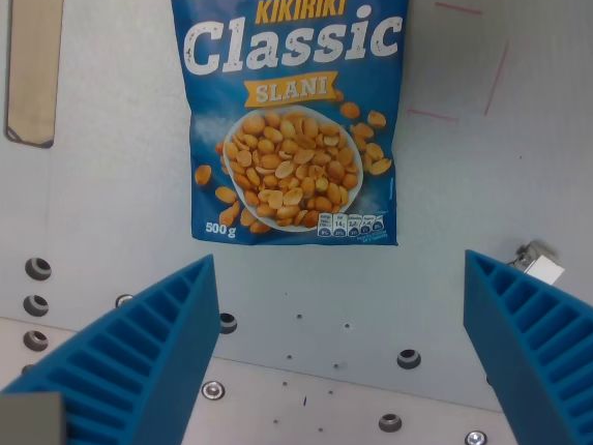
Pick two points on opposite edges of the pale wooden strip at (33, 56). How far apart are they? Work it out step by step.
Real size ≈ 2.5 cm
Edges: (8, 55), (59, 58)
Size in the image = √((59 - 8)² + (58 - 55)²) = 51 px
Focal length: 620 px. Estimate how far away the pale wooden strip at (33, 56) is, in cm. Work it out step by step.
Distance from the camera = focal length · real size / size in the image = 620 · 2.5 / 51 = 30.4 cm
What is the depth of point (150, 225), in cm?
35.0
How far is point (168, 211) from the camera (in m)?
0.347
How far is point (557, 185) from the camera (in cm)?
34.4
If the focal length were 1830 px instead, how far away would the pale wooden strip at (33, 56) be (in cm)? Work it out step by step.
Distance from the camera = focal length · real size / size in the image = 1830 · 2.5 / 51 = 89.7 cm
